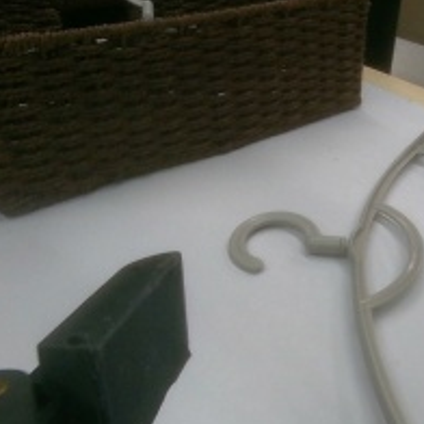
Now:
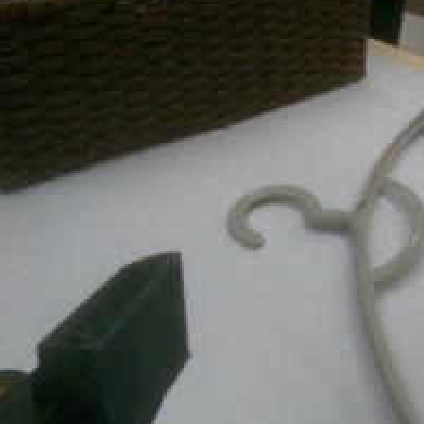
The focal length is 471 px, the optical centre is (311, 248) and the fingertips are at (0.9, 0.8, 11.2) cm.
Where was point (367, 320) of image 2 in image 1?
[365, 346]
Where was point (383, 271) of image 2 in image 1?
[381, 297]
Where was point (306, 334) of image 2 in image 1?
[306, 359]
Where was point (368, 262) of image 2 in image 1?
[366, 288]
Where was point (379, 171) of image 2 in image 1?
[375, 198]
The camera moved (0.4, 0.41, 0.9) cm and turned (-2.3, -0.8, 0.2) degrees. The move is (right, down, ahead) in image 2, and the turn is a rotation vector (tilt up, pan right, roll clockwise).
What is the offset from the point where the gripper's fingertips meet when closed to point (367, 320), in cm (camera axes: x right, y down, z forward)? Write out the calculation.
Match in image 1: (365, 346)
Lens distortion: small
With the camera's turn undone = (365, 346) rotated by (2.3, 0.8, -0.2) degrees = (372, 326)
Shift in y = 326 - 320 = 6 px, too small to triangulate
Depth by eye ≈ 25.0 cm
Right of the camera = (x - centre x) × depth / focal length = (367 - 311) × 25.0 / 471 = 3.0 cm
Down from the camera = (y - centre y) × depth / focal length = (320 - 248) × 25.0 / 471 = 3.8 cm
From the fingertips = (right, down, depth) - fingertips = (3.0, 3.8, 25.0) - (0.9, 0.8, 11.2) = (2.1, 3.0, 13.8) cm
Between the fingers? no
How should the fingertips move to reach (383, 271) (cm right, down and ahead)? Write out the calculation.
Match in image 1: (381, 297)
Lens distortion: small
With the camera's turn undone = (381, 297) rotated by (2.3, 0.8, -0.2) degrees = (388, 278)
Shift in y = 278 - 271 = 7 px, too small to triangulate
Depth by eye ≈ 27.6 cm
Right of the camera = (x - centre x) × depth / focal length = (383 - 311) × 27.6 / 471 = 4.2 cm
Down from the camera = (y - centre y) × depth / focal length = (271 - 248) × 27.6 / 471 = 1.3 cm
From the fingertips = (right, down, depth) - fingertips = (4.2, 1.3, 27.6) - (0.9, 0.8, 11.2) = (3.3, 0.5, 16.4) cm
Between the fingers? no
